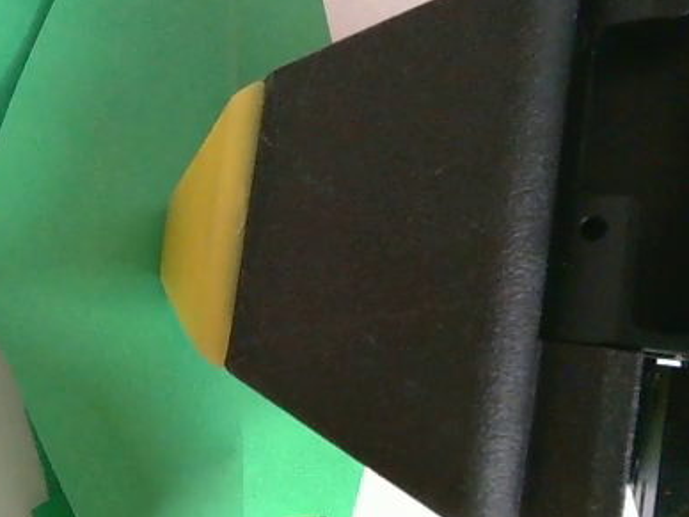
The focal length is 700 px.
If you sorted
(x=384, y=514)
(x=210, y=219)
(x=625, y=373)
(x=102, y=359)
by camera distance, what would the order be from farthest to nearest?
(x=384, y=514)
(x=102, y=359)
(x=210, y=219)
(x=625, y=373)

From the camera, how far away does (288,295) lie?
0.274 ft

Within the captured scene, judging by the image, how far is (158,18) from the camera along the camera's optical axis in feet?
0.43

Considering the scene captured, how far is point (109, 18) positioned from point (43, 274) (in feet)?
0.16

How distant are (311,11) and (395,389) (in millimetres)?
120

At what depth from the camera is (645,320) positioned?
70 millimetres

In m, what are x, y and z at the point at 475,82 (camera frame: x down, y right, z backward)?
(-0.018, 0.013, -0.073)

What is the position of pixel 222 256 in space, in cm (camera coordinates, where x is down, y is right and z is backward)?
(0.0, -1.6, -8.9)

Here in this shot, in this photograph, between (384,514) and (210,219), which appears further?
(384,514)

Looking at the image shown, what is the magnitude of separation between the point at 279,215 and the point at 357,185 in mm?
12

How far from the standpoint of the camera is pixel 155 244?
12.5 cm

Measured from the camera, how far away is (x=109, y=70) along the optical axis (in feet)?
0.41

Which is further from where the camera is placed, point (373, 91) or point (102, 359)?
point (102, 359)

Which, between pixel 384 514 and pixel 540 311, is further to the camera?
pixel 384 514

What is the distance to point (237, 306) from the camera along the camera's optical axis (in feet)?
0.29

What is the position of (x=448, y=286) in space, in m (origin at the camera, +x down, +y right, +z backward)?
(0.003, 0.010, -0.072)

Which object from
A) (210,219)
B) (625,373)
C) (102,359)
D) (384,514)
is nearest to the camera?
(625,373)

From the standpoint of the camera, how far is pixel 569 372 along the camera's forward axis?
6.9 cm

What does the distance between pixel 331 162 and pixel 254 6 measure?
0.09 m

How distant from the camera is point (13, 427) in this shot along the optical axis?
103 mm

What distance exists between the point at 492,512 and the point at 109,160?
0.287 ft

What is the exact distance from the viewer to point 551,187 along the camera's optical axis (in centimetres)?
7.2

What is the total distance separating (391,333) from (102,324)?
6.1cm
